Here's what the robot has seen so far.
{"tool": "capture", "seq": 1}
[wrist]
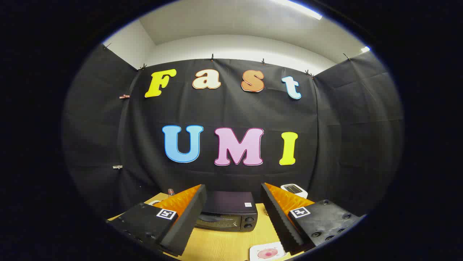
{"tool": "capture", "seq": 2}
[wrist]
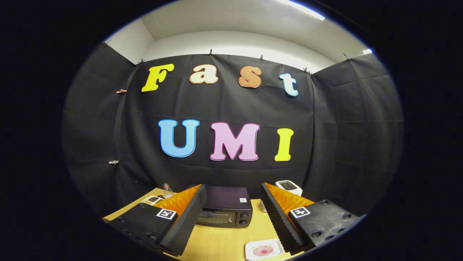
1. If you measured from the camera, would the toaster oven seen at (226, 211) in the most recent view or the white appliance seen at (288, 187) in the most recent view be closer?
the toaster oven
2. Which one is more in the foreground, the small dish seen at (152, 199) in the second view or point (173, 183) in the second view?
the small dish seen at (152, 199) in the second view
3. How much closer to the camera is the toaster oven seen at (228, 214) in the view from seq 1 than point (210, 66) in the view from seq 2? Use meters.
0.43 m
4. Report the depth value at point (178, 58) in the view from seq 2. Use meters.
0.78 m
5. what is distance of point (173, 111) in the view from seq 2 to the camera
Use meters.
0.77 m
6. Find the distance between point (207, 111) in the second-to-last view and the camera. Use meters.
0.81 m
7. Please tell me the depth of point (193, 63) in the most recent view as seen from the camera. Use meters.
0.80 m
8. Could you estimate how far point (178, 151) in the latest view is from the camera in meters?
0.76 m
